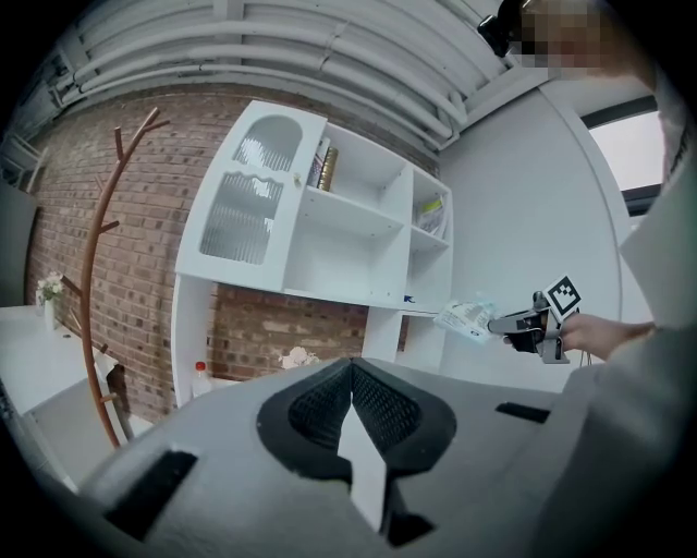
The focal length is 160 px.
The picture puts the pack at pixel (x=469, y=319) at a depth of 297mm.
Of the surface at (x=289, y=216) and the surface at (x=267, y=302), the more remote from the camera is the surface at (x=267, y=302).
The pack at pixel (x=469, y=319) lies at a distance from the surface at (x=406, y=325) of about 617mm.
